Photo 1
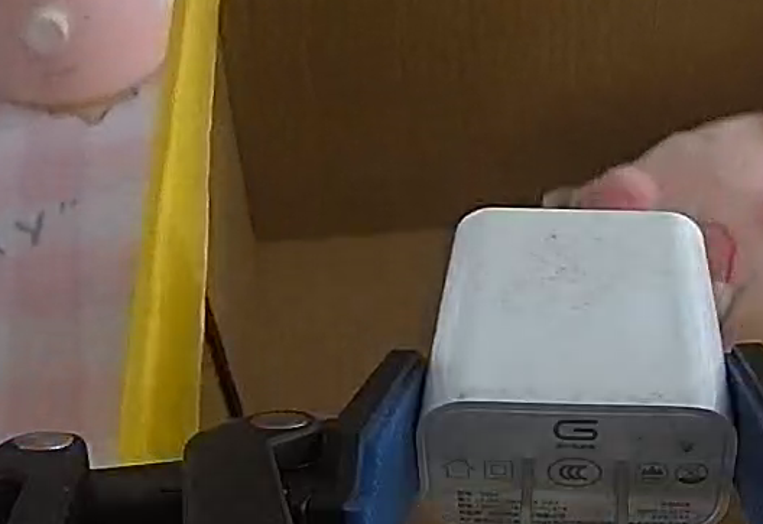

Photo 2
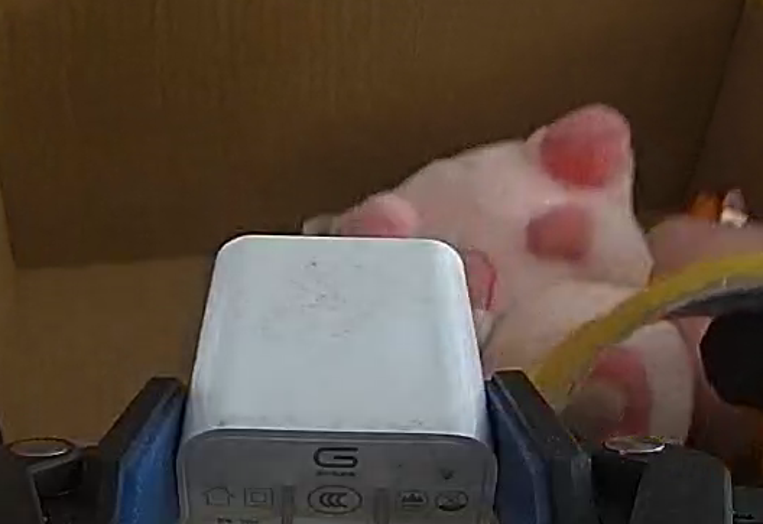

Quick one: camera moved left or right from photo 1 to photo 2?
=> right
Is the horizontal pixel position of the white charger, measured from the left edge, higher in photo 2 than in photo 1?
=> no
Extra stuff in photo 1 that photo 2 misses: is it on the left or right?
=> left
